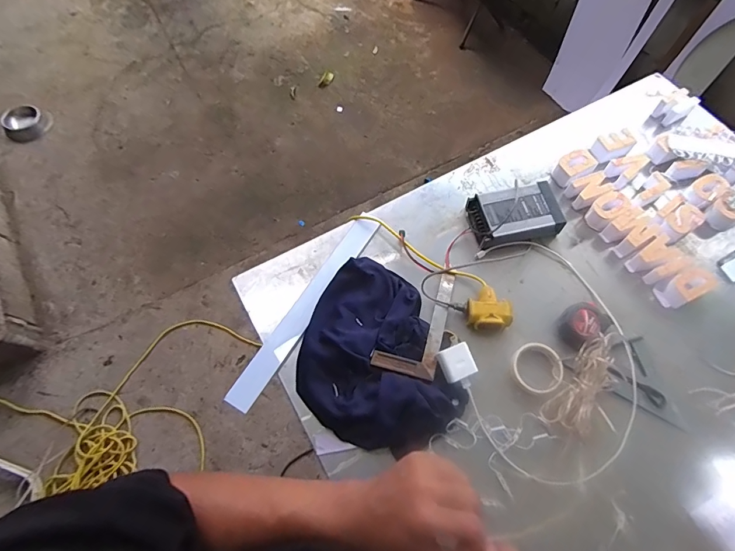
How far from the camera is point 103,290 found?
1.84 m

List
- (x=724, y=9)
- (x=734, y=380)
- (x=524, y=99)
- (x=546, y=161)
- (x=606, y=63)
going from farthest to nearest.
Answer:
(x=524, y=99) → (x=606, y=63) → (x=724, y=9) → (x=546, y=161) → (x=734, y=380)

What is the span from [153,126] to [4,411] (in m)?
1.43

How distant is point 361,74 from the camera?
2238mm

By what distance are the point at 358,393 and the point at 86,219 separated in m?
1.91

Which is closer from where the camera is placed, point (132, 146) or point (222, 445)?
point (222, 445)

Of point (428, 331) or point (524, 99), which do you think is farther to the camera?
point (524, 99)

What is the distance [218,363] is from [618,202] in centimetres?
146.9

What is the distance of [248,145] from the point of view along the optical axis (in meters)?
2.07

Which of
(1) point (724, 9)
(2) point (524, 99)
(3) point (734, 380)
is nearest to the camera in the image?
(3) point (734, 380)

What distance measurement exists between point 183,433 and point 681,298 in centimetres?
159.7

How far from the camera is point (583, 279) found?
31.51 inches

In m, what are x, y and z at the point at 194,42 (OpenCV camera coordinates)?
(-0.991, -1.344, 2.464)

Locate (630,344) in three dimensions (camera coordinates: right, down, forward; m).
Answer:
(0.501, 0.132, 0.746)

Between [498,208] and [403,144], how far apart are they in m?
1.30

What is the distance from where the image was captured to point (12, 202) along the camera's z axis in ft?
6.74

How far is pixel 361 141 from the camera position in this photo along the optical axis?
2.08m

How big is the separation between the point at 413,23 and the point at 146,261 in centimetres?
193.3

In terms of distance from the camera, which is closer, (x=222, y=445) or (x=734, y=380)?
(x=734, y=380)

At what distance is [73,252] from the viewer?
1972 millimetres

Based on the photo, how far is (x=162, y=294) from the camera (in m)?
1.80

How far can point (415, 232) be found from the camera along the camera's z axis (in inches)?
34.80

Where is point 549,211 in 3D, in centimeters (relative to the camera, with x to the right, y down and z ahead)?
(38.3, -13.4, 83.6)
